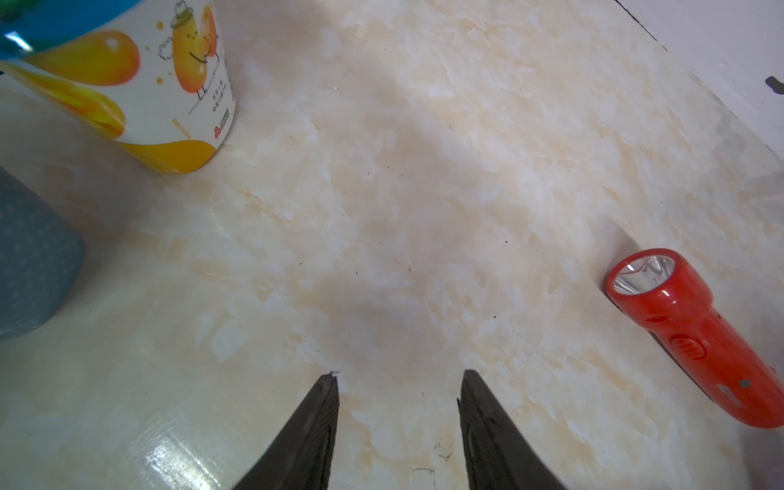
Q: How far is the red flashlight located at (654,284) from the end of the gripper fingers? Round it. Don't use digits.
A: Eighteen centimetres.
